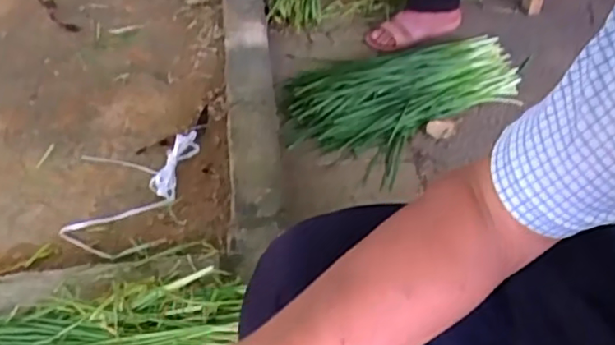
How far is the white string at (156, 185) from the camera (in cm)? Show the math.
Edges: (59, 235), (200, 126)
Real span ≈ 28.3 cm
Apparent span = √((200 − 59)² + (235 − 126)²) = 178 px
Focal length ≈ 620 px
Depth = focal length × real span ÷ apparent span = 620 × 28.3 ÷ 178 = 98.6 cm
